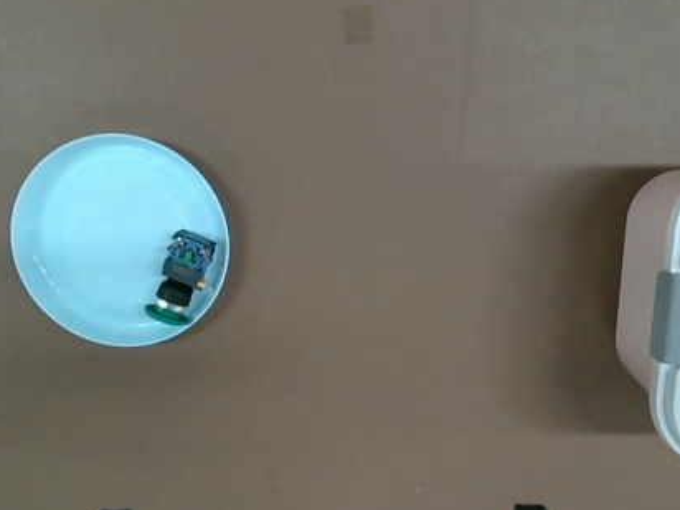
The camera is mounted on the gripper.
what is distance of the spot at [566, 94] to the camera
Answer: Looks like 54.9 cm.
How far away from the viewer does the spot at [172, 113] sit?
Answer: I'd estimate 55.4 cm.
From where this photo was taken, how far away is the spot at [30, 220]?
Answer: Looks like 56.0 cm.
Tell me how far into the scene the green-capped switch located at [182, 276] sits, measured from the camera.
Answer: Roughly 54.7 cm.
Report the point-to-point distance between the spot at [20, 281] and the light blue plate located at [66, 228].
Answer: ~6.6 cm
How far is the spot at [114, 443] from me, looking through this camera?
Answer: 60.5 cm, roughly.
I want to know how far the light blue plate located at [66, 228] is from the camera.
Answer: Estimated at 56.8 cm.
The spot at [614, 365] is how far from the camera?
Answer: I'd estimate 59.0 cm.
